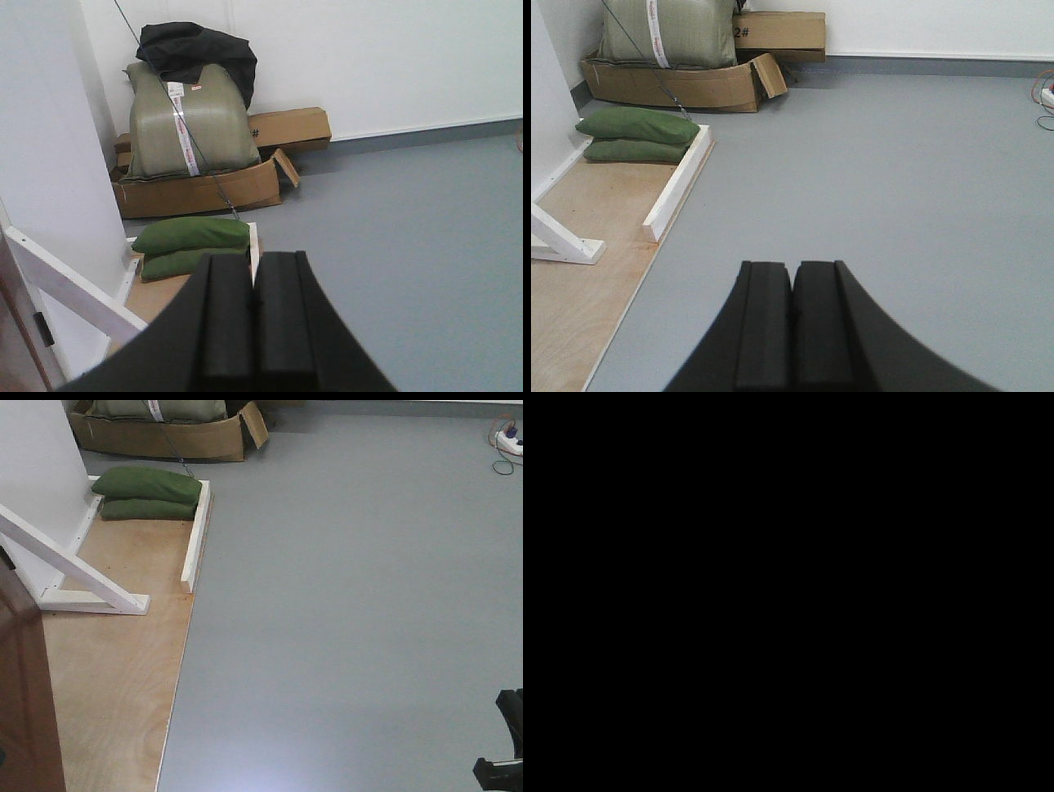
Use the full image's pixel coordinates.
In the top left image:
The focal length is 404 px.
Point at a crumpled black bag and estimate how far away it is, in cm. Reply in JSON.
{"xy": [197, 49], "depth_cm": 201.7}
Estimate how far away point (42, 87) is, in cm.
113.9
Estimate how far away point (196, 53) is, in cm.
202.6
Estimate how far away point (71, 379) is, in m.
1.023
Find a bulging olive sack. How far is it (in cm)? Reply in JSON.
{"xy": [192, 115], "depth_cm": 191.6}
